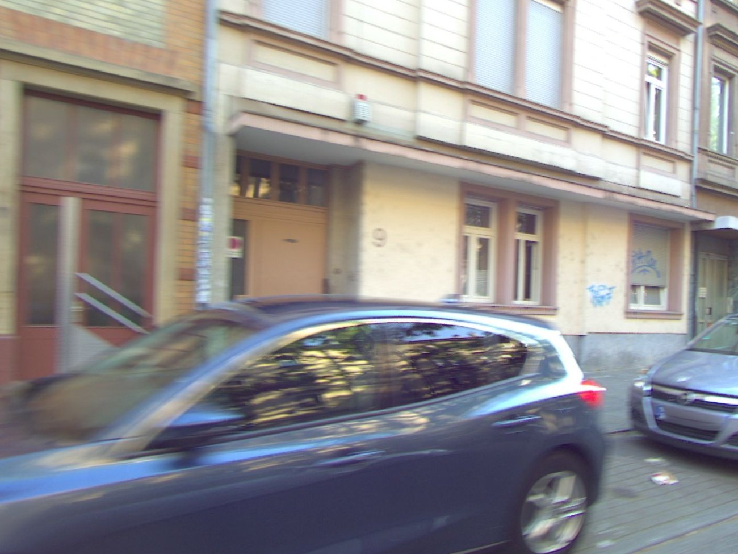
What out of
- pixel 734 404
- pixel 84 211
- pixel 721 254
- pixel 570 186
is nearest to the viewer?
pixel 734 404

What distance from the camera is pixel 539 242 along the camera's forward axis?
10922mm

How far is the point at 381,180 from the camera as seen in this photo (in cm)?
883

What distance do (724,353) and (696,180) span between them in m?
8.81

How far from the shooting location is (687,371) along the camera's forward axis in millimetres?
5134

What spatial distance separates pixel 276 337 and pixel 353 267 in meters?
6.21

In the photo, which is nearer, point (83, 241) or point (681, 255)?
point (83, 241)

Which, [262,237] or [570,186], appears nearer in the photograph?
[262,237]

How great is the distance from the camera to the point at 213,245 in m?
7.44

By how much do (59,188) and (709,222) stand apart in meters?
12.5

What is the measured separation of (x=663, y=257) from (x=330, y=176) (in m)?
8.45

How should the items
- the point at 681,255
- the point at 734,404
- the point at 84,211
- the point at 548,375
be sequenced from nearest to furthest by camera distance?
the point at 548,375
the point at 734,404
the point at 84,211
the point at 681,255

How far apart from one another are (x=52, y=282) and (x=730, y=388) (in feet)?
23.8

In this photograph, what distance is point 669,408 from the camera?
16.6 feet

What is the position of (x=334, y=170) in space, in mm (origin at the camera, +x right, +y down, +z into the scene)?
(-535, -1631, 9029)

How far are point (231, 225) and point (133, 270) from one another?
65.6 inches

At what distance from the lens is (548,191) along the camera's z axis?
10639 millimetres

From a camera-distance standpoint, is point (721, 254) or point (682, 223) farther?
point (721, 254)

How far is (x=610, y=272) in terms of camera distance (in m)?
11.4

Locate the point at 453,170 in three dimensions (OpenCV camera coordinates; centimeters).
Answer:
(144, -173, 946)

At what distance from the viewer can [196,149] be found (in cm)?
740

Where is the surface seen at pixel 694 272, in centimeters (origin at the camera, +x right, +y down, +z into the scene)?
(804, -11, 1335)

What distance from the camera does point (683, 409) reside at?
4932 millimetres
